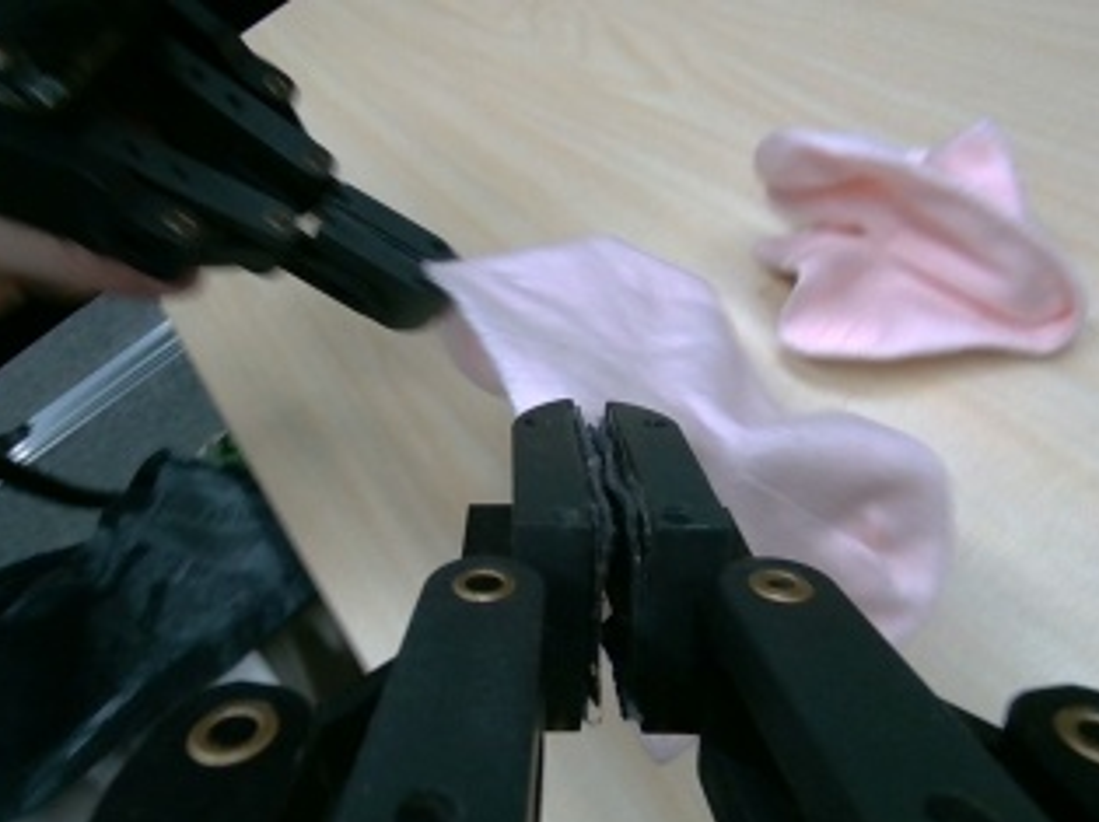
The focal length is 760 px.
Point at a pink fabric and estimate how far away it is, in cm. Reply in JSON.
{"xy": [925, 267], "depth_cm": 23.8}
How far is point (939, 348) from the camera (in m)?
0.222
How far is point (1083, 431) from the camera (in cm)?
20.6
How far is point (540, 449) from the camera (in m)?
0.097
